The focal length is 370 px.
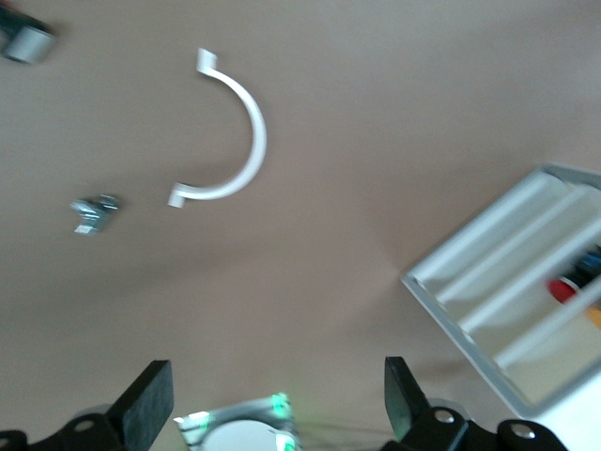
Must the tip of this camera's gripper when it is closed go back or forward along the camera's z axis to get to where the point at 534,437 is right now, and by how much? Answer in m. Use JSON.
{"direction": "back", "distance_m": 0.072}

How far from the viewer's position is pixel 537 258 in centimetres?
48.2

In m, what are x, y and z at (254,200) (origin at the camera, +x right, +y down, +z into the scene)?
(-0.068, -0.040, 0.503)

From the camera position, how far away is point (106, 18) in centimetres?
40.4

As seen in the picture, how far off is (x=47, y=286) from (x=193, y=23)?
40.1cm

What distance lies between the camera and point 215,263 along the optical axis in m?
0.529

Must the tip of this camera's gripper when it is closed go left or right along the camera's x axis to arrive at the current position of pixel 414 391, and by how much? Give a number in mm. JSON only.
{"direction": "right", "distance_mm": 47}

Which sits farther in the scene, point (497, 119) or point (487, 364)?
point (497, 119)

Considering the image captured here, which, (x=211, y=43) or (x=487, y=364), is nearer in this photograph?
(x=487, y=364)

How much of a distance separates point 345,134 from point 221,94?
0.168m

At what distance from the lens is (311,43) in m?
0.443

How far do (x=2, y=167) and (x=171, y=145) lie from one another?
20.4 cm

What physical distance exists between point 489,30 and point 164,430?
790 millimetres

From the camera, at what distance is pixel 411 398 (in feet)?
0.381

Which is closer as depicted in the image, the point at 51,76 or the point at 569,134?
the point at 51,76

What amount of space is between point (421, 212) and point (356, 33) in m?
0.264

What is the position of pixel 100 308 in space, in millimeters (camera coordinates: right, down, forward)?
(-297, 115, 527)

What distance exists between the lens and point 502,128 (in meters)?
0.517

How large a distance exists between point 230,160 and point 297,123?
0.100 m

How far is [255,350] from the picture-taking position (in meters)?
0.594

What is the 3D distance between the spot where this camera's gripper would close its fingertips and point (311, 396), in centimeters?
53.7

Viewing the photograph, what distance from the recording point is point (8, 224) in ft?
1.531

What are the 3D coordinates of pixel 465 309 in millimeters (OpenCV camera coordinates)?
(214, 106, 479)

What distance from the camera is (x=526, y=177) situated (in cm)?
54.9

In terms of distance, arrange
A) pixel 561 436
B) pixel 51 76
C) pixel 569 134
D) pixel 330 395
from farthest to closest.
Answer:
pixel 330 395 → pixel 569 134 → pixel 51 76 → pixel 561 436

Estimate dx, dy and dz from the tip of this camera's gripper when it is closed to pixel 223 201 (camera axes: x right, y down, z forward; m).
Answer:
(-0.099, -0.101, 0.333)

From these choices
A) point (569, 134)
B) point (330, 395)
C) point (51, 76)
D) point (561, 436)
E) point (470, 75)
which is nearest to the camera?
point (561, 436)
